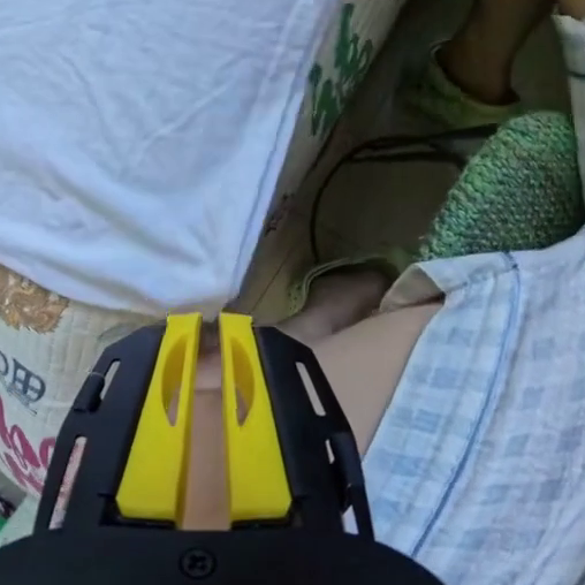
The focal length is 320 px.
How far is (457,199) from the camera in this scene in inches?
9.03

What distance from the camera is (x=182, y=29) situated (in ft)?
0.574

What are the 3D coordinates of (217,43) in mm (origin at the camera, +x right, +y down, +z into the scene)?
(-41, -173, 183)

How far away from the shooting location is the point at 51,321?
254 millimetres

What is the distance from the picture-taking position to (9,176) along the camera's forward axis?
0.206 meters

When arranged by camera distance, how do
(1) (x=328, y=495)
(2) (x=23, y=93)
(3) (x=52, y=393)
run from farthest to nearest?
(3) (x=52, y=393), (2) (x=23, y=93), (1) (x=328, y=495)

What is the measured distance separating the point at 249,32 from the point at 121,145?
12.4 cm

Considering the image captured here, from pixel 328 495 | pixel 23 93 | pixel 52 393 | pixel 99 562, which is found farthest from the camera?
pixel 52 393

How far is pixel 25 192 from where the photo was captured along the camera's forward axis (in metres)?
0.213

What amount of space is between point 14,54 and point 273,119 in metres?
0.239

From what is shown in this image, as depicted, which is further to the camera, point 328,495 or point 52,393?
point 52,393

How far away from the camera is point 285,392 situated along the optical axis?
8.8 centimetres

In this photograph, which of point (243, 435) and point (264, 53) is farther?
point (264, 53)

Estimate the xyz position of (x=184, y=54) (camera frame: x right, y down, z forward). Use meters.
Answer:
(-0.064, -0.167, 0.183)

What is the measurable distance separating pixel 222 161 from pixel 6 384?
1.257 feet

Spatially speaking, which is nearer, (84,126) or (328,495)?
(328,495)

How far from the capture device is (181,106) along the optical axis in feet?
0.646

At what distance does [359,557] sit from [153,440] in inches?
2.05

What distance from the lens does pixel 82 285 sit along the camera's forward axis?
0.245m

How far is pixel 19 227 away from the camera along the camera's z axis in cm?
22.1

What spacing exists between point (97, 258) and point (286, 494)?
250 mm

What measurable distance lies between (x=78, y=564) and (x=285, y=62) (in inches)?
10.39

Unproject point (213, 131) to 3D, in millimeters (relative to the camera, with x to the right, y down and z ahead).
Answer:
(-50, -114, 208)
